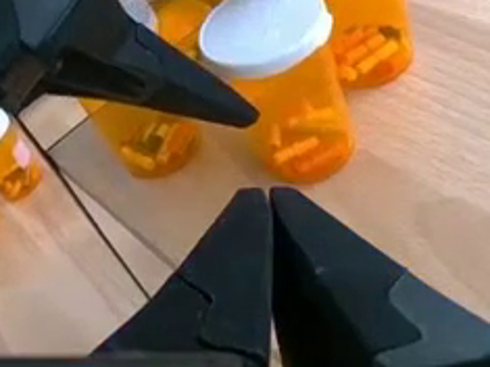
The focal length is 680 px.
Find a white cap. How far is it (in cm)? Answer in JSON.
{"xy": [270, 26], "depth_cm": 23.4}
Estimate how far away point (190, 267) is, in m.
0.075
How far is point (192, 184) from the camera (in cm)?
27.6
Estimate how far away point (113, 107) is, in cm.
27.4
